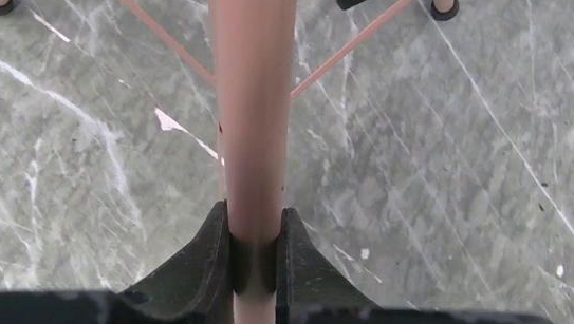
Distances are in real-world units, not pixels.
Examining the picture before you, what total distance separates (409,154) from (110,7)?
0.238 meters

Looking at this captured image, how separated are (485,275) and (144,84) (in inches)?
10.69

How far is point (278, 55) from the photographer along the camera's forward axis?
8.2 centimetres

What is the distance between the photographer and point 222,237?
0.112 meters

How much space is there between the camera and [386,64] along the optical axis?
1.113 feet

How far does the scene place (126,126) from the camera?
0.308 metres

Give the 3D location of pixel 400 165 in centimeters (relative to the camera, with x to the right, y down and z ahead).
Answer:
(8.0, 0.2, 32.5)

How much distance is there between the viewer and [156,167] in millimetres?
305

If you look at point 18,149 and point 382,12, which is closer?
point 18,149

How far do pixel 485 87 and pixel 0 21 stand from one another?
353 mm

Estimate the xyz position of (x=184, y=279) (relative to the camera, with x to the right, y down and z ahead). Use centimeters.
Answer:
(-1.9, 2.2, 8.6)

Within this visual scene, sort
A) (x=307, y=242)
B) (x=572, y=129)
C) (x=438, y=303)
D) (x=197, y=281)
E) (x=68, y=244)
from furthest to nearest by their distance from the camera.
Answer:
(x=572, y=129) > (x=438, y=303) > (x=68, y=244) > (x=307, y=242) > (x=197, y=281)

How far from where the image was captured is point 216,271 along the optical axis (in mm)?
91

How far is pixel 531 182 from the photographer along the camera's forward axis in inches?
13.17

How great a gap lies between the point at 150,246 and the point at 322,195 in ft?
0.391

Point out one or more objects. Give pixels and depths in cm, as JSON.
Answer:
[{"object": "pole", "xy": [253, 64], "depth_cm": 8.2}]

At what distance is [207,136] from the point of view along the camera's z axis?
31.3 centimetres

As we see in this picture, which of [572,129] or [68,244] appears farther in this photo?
[572,129]
